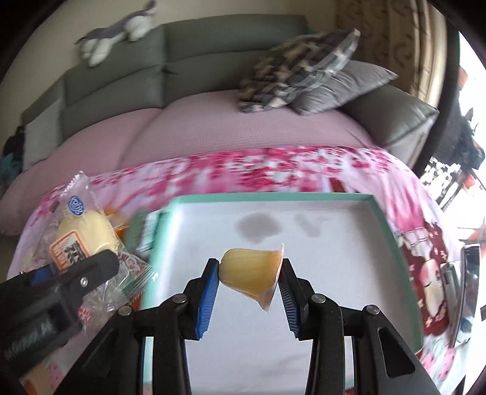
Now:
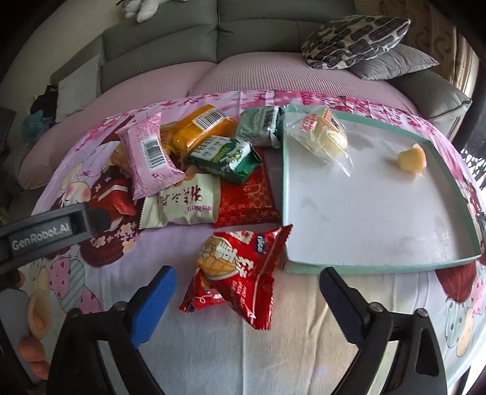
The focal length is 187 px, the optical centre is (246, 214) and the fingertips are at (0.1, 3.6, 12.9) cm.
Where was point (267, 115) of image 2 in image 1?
[141, 228]
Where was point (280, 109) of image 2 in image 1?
[162, 214]
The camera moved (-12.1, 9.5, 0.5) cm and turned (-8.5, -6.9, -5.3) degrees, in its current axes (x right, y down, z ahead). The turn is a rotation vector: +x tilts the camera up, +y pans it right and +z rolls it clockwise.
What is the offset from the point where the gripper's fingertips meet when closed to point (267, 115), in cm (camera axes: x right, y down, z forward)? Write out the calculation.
Match in image 1: (141, 228)
Lens distortion: too large to triangulate
Depth ≈ 20.6 cm
Right of the camera ≈ 2.6 cm
Down from the camera ≈ -12.1 cm
Offset = (right, down, depth) - fingertips = (2.6, -12.1, 20.6) - (0.1, 3.6, 12.9) = (2.5, -15.7, 7.7) cm
Between the fingers? no
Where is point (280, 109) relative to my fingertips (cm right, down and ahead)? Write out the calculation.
Match in image 1: (162, 214)
Lens distortion: too large to triangulate
Depth ≈ 21.6 cm
Right of the camera ≈ 4.5 cm
Down from the camera ≈ -13.7 cm
Offset = (right, down, depth) - fingertips = (4.5, -13.7, 21.6) - (0.1, 3.6, 12.9) = (4.4, -17.3, 8.7) cm
Between the fingers? no
